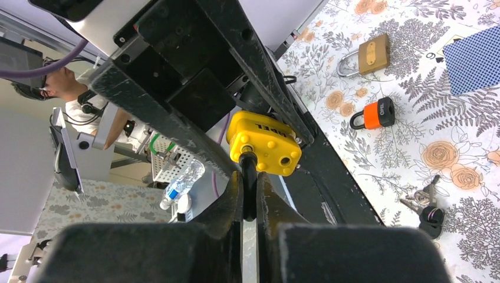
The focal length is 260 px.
[request] Jaw opening for the orange padlock at 377,113 (cm)? Just the number.
[reply] 4.1
[request] what depth is the brass padlock at 372,52 at
Give it in cm. Just the number.
[reply] 45.2
[request] what length is the brass padlock at 372,52
Give it in cm. Just the number.
[reply] 10.1
[request] Depth-wise, which is further back, the playing card at 457,32 or the yellow padlock at 256,131?
[reply] playing card
